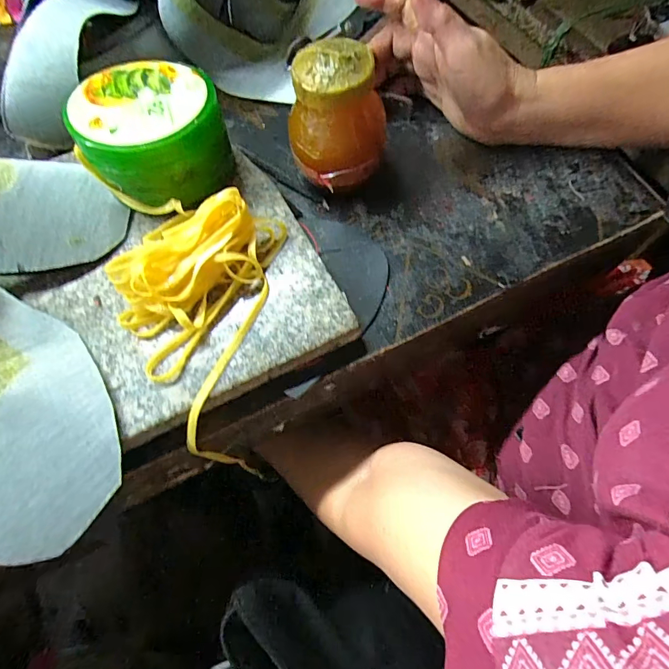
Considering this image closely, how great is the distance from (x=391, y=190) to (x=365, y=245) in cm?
5.9

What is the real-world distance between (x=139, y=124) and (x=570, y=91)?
0.301m

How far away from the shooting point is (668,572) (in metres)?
0.125

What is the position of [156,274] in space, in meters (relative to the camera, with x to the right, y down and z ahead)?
(-0.116, -0.039, 0.262)

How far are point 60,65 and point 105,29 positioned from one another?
0.068 meters

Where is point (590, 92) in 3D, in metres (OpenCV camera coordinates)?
(0.182, -0.173, 0.296)

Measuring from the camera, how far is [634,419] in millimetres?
204

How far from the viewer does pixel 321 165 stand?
30.2 centimetres

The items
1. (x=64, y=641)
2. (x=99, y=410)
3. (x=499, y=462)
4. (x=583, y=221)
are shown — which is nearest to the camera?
(x=99, y=410)

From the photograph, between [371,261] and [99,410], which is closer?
[99,410]

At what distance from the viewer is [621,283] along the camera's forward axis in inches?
18.50

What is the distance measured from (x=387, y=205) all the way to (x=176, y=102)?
17.0 cm

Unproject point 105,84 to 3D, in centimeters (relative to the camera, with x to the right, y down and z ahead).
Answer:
(-16.4, -17.9, 29.0)

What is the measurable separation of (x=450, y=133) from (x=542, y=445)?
272mm

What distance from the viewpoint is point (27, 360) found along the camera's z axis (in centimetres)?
25.3

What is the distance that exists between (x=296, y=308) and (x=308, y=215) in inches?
3.87

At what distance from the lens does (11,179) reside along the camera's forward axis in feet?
0.937

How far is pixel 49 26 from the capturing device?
313 millimetres

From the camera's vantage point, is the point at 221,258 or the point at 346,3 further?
the point at 346,3

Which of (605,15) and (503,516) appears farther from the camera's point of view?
(605,15)

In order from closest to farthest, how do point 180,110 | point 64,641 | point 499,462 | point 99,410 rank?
point 99,410, point 180,110, point 499,462, point 64,641

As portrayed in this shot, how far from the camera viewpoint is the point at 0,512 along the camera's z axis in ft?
0.742

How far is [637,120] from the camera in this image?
11.87 inches
